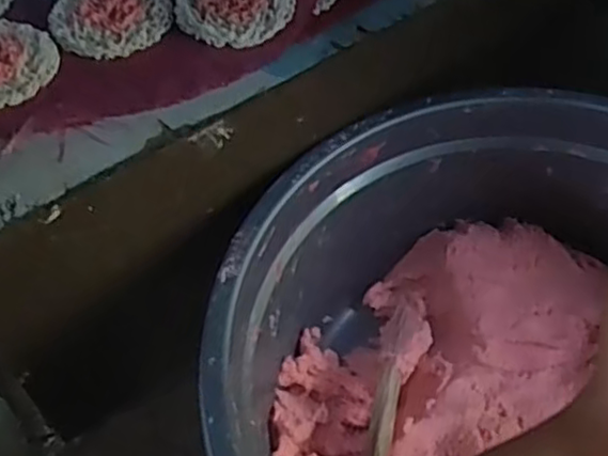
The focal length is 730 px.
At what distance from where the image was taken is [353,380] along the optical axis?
22.55 inches

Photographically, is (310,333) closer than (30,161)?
No

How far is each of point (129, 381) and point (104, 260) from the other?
6.85 inches

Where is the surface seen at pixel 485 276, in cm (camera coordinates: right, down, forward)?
(14.3, 3.8, 57.0)

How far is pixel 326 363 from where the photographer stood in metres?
0.565

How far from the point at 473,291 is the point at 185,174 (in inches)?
9.96

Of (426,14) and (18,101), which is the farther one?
(426,14)

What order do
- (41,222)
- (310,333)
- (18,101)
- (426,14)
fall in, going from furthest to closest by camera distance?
(310,333) > (426,14) > (18,101) > (41,222)

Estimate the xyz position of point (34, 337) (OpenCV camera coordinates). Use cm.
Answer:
(-16.4, 6.7, 46.0)

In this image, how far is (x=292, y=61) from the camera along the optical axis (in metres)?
0.465

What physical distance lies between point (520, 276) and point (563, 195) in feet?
0.253

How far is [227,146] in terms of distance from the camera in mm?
452

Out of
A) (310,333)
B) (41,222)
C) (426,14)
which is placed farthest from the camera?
(310,333)

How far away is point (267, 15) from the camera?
1.565 ft

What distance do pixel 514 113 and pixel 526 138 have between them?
0.084ft

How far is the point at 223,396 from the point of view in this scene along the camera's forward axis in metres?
0.403

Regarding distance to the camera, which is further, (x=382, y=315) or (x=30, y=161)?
(x=382, y=315)

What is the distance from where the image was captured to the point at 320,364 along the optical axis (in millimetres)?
561

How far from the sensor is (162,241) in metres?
0.477

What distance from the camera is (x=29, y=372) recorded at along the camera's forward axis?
0.481 metres

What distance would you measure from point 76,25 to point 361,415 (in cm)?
33.6

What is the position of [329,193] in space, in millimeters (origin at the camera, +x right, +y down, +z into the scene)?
(19, -24, 521)

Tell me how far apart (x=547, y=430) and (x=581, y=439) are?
14mm
